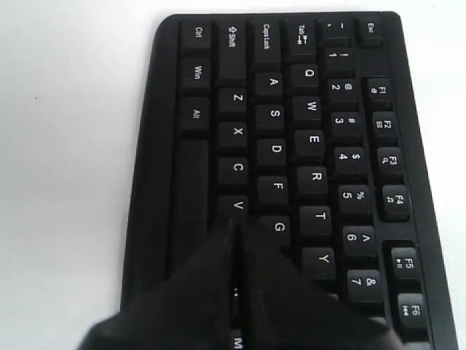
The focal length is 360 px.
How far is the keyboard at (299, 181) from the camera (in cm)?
17.5
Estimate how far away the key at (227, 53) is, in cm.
18.7
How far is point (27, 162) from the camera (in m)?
0.192
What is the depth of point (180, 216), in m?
0.168
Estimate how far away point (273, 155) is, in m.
0.175
